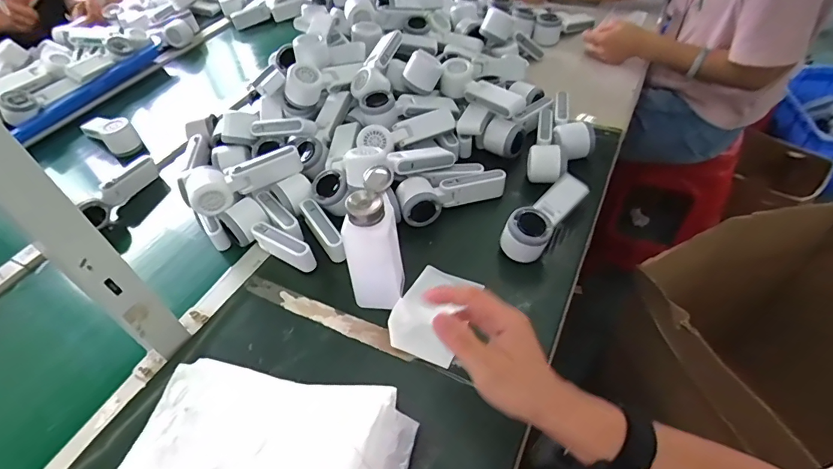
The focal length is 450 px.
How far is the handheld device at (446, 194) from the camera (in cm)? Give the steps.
Opposite edges: (397, 201), (506, 178)
Physical size ≈ 17.0 cm
Size in pixels = sqrt((506 - 397)^2 + (201 - 178)^2) = 111 px
Depth = focal length * physical size / size in pixels = 450 * 17.0 / 111 = 68.9 cm
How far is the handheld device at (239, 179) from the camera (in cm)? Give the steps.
Opposite edges: (187, 196), (303, 166)
Physical size ≈ 18.1 cm
Size in pixels = sqrt((303 - 187)^2 + (196 - 166)^2) = 120 px
Depth = focal length * physical size / size in pixels = 450 * 18.1 / 120 = 67.9 cm
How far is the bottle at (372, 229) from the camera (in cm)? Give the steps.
Opposite edges: (371, 167), (386, 310)
Physical size ≈ 17.0 cm
Size in pixels = sqrt((386 - 371)^2 + (310 - 167)^2) = 144 px
Depth = focal length * physical size / size in pixels = 450 * 17.0 / 144 = 53.1 cm
